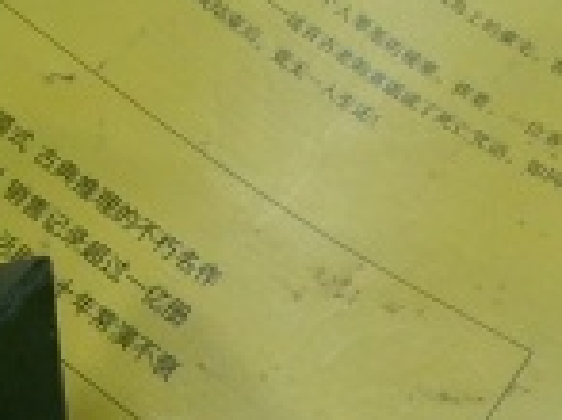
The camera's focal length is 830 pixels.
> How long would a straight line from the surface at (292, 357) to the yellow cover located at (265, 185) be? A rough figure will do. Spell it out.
Twenty-two millimetres.
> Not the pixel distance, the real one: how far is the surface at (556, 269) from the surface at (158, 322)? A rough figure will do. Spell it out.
Forty-five millimetres.
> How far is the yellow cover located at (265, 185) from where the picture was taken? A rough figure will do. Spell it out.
One hundred one millimetres.
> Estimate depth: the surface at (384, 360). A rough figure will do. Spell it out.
Eighty-eight millimetres.
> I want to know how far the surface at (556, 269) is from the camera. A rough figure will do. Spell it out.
Ninety-one millimetres.
